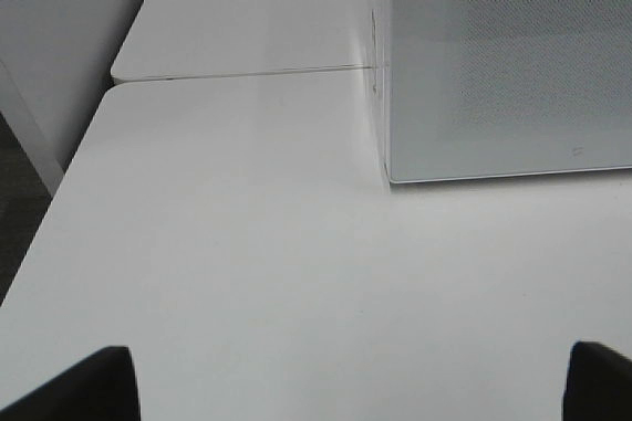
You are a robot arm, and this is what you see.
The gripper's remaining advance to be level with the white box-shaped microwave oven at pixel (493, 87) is 34.2 cm.
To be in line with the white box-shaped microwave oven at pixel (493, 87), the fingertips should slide 11.5 cm to the right.
